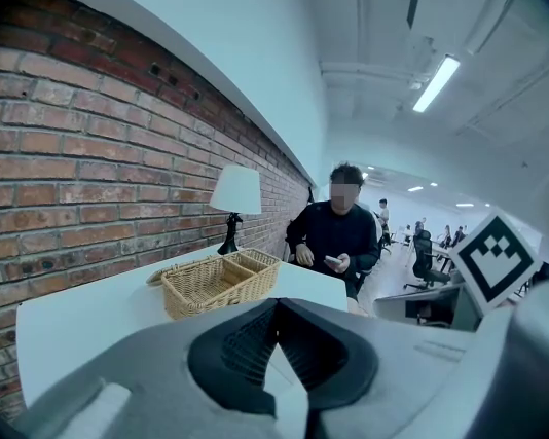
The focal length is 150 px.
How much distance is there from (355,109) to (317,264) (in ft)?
10.624

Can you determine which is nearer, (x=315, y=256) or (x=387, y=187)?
(x=315, y=256)

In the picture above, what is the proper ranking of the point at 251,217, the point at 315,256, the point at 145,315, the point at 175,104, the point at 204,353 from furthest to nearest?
1. the point at 251,217
2. the point at 315,256
3. the point at 175,104
4. the point at 145,315
5. the point at 204,353

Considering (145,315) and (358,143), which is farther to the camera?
(358,143)

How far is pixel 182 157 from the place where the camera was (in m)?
0.530

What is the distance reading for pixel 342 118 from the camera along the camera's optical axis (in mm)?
2842

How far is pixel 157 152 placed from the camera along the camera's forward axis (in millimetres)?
434

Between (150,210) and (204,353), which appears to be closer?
(204,353)

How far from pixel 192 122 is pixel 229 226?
45.0cm

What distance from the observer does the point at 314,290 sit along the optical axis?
478 mm

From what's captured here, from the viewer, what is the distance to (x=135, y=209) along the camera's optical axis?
1.332 ft

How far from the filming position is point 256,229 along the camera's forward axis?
127.7 cm

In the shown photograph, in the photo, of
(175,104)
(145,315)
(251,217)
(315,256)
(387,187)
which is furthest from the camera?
(387,187)

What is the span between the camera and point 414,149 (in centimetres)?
234.3

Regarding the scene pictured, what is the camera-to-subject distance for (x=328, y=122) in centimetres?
284.2

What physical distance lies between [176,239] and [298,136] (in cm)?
126.7

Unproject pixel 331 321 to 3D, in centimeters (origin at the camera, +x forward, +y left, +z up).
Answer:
(7.1, -3.1, -5.5)

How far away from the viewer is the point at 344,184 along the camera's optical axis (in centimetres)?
81.3

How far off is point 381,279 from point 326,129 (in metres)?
3.113

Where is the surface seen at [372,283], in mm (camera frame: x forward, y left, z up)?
(2292, -1702, -1103)

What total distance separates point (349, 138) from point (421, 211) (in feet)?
10.801

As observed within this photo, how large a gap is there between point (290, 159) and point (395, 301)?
5.075 feet

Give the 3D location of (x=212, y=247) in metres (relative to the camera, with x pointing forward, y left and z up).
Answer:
(0.677, 0.285, -0.126)
